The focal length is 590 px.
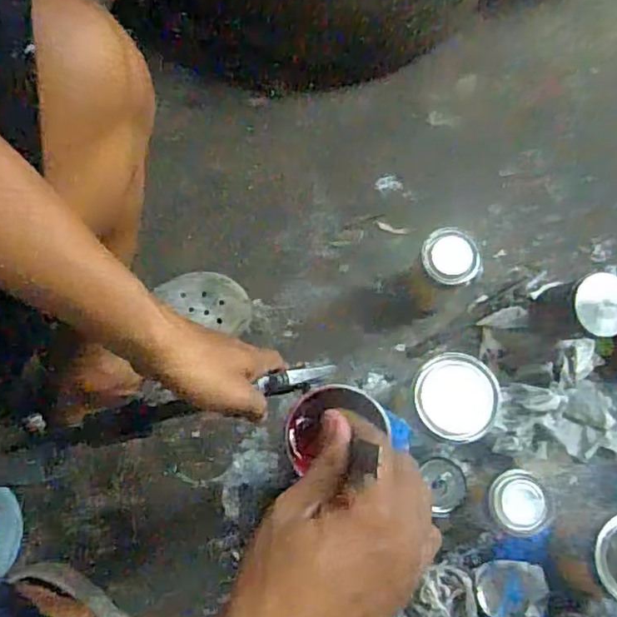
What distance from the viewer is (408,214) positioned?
906 mm

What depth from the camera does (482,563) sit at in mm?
751

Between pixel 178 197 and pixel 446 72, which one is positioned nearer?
pixel 178 197

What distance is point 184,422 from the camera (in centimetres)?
77.8

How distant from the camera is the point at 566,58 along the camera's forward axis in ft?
3.337

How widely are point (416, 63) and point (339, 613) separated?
34.95 inches

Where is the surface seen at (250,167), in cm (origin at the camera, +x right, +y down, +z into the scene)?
(-8.6, -20.5, 89.0)

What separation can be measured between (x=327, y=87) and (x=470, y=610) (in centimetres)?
77.2

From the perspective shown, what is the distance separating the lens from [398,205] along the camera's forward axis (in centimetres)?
91.2

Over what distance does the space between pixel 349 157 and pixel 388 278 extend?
0.647 feet

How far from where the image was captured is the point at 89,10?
0.398m

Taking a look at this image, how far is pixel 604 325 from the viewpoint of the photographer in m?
0.717

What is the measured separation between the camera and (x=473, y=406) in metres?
0.693

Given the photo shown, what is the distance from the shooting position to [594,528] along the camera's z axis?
692 mm

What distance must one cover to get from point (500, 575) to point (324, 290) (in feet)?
1.470

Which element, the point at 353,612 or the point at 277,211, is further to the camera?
the point at 277,211

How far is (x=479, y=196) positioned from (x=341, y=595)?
0.772m

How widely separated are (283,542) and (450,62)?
895mm

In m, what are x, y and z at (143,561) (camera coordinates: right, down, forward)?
(-0.208, 0.318, 0.718)

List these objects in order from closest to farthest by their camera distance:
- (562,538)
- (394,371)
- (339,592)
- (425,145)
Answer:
(339,592)
(562,538)
(394,371)
(425,145)

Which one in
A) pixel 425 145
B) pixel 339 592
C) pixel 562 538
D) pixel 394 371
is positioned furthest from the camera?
pixel 425 145

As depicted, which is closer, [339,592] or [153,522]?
[339,592]

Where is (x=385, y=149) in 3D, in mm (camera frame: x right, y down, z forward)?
(118, -243, 938)
